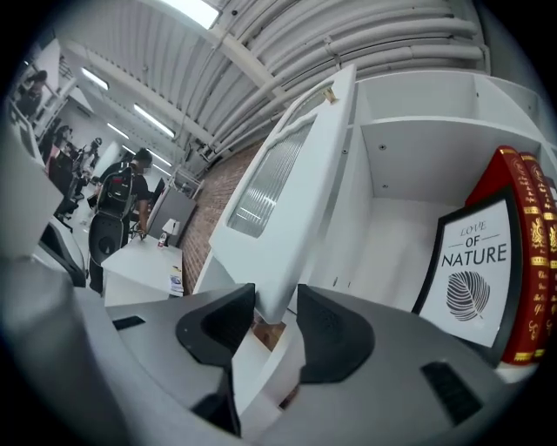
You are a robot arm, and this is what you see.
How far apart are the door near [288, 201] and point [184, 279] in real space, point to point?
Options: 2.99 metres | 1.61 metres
1.61 metres

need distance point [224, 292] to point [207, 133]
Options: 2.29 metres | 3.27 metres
3.27 metres

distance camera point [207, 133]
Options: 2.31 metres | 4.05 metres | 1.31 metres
2.31 metres

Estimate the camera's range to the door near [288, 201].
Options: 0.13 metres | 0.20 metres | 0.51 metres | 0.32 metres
0.13 metres

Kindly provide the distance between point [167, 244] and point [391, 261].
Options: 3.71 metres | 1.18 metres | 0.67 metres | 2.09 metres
2.09 metres

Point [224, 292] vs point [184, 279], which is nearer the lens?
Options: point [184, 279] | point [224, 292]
point [224, 292]

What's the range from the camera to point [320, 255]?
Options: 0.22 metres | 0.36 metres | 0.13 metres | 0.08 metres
0.13 metres

